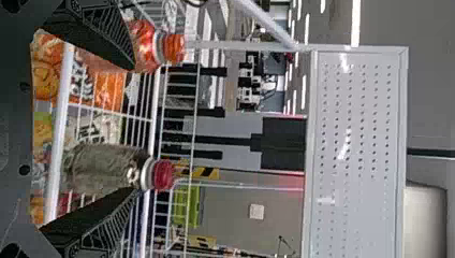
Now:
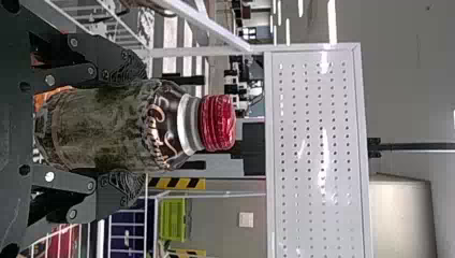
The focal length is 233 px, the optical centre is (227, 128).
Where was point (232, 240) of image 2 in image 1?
[241, 230]
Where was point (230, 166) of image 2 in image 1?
[247, 158]
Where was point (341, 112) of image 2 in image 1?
[383, 113]
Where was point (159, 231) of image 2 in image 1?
[172, 216]
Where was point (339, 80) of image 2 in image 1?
[384, 82]
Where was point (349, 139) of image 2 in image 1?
[388, 140]
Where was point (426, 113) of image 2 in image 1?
[450, 120]
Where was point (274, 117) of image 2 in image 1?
[317, 114]
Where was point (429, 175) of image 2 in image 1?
[447, 183]
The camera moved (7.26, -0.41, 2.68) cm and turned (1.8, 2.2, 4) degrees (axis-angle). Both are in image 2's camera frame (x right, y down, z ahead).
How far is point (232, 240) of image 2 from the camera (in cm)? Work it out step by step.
Same point in image 1: (241, 230)
Lens distortion: small
With the camera's turn undone = (241, 230) rotated by (-1.8, -2.2, -4) degrees = (240, 238)
Shift in x = 240 - 232 = 8 px, too small to triangulate
Estimated depth ~ 203.9 cm
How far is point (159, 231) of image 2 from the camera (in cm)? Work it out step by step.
Same point in image 1: (172, 216)
Lens distortion: small
With the camera's turn undone = (172, 216) rotated by (-1.8, -2.2, -4) degrees = (168, 229)
Shift in x = 168 - 159 = 9 px, too small to triangulate
Estimated depth ~ 178.6 cm
